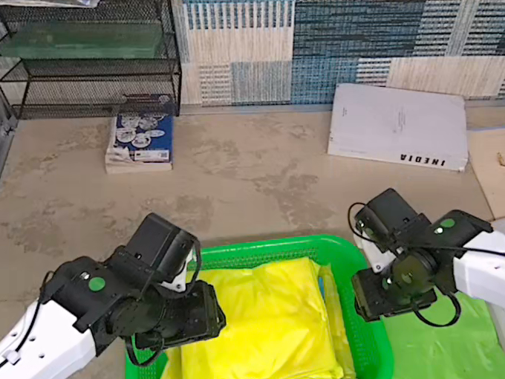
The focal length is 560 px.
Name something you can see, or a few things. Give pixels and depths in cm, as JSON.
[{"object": "black wire mesh shelf", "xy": [87, 29], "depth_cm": 108.5}, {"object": "white flat box", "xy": [431, 130], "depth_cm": 113.4}]
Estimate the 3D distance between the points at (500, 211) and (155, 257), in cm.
72.7
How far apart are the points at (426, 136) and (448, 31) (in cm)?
21.5
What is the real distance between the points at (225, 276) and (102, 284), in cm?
38.4
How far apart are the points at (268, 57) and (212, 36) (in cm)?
12.5
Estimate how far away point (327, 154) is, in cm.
113.7
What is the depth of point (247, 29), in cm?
111.6
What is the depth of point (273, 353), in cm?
82.1
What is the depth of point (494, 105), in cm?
126.7
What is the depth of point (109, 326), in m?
0.525
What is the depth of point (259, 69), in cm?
119.7
